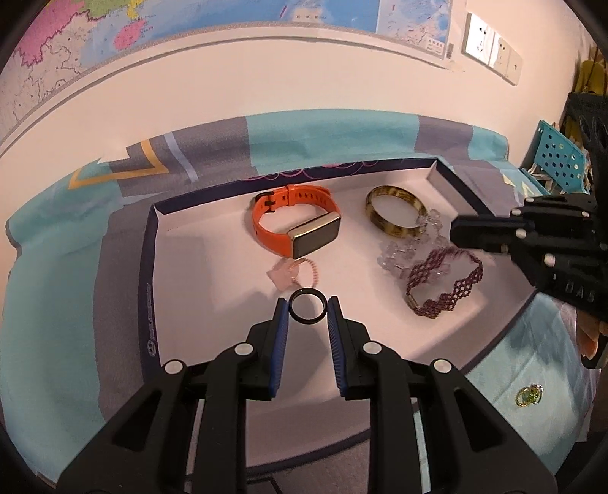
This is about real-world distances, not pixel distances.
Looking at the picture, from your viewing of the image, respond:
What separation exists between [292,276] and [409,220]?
0.394 ft

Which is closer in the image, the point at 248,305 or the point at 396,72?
the point at 248,305

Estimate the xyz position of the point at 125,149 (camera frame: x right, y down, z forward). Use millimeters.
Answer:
(-206, -109, 190)

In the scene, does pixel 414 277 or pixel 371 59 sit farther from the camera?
pixel 371 59

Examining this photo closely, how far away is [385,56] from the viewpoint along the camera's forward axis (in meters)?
0.215

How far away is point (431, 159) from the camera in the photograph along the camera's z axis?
229 millimetres

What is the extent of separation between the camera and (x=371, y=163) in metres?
0.208

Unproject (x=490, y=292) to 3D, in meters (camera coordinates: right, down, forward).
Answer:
(0.164, 0.042, 0.157)

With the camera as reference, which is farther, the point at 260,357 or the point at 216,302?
the point at 216,302

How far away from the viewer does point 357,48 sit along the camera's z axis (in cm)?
20.3

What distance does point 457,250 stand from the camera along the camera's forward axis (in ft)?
0.547

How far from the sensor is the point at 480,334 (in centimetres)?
13.3

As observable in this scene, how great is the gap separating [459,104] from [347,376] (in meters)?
0.466

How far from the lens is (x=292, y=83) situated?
22.0cm

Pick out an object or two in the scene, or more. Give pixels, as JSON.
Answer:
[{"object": "clear bead bracelet", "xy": [402, 258]}, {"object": "orange smart band", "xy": [292, 224]}, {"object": "pink coil bracelet", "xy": [300, 272]}, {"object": "wall map", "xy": [189, 30]}, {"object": "teal perforated basket", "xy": [559, 157]}, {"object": "purple beaded bracelet", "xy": [444, 285]}]

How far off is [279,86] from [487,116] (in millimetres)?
454

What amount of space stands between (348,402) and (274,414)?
42mm

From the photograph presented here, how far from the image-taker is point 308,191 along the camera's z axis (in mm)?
193
